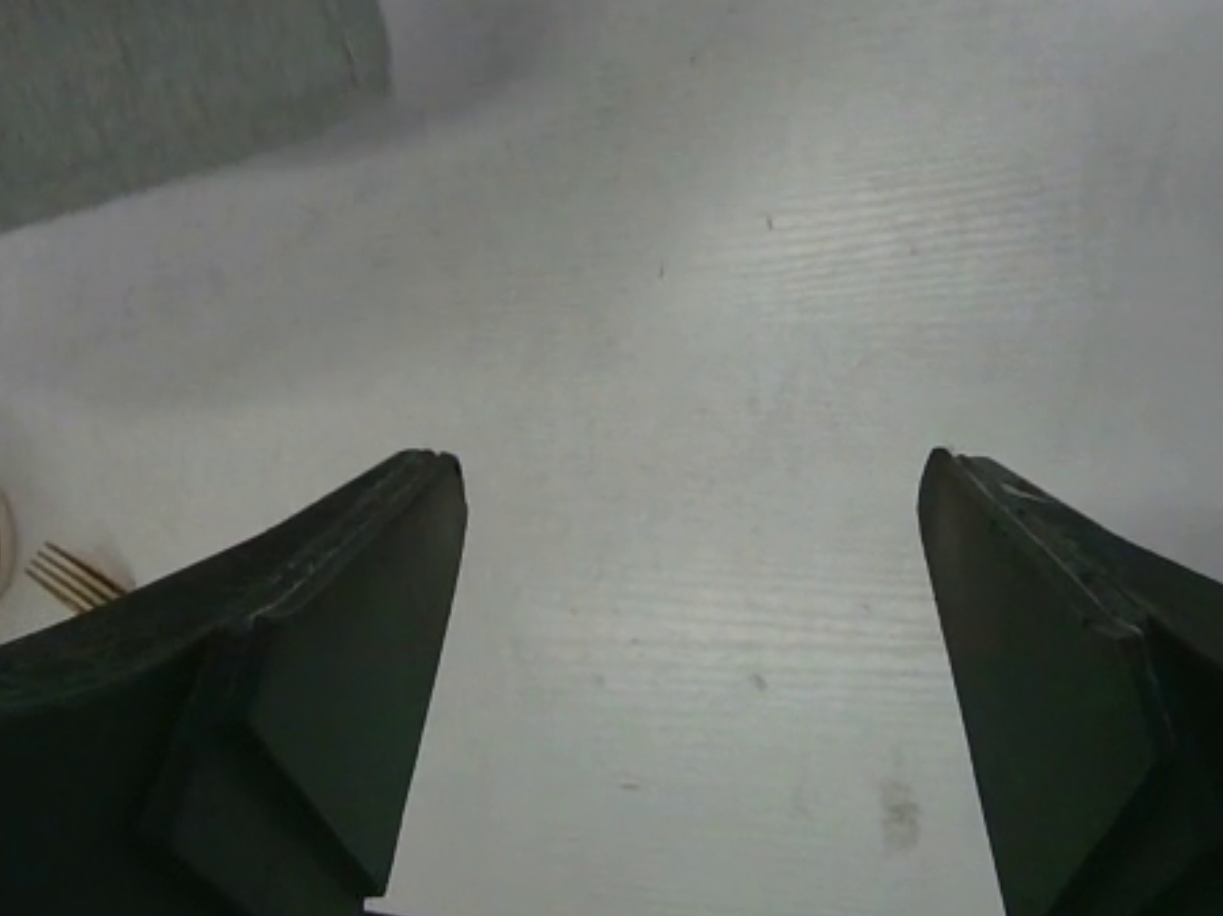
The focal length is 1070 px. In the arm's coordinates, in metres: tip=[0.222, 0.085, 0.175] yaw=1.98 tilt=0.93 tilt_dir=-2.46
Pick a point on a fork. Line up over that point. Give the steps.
Fork: pixel (77, 583)
Going straight down, the gripper lands at: (886, 389)
Gap right in the image ≈ -0.318 m
Gap up in the image ≈ -0.082 m
Image right, in the arm's axes = (cos(yaw), sin(yaw)) = (cos(1.98), sin(1.98)) = (-0.398, 0.917)
Image up, in the arm's axes = (-sin(yaw), cos(yaw)) = (-0.917, -0.398)
Move = gap right × image right + gap up × image up = -0.318 × (-0.398, 0.917) + (-0.082) × (-0.917, -0.398) = (0.202, -0.259) m
New position = tip + move = (0.222, 0.085) + (0.202, -0.259) = (0.424, -0.174) m
Length of the move = √(0.202² + (-0.259)²) = 0.328 m
Already lined up (within 0.02 m)? 0.328 ≥ 0.02, so no
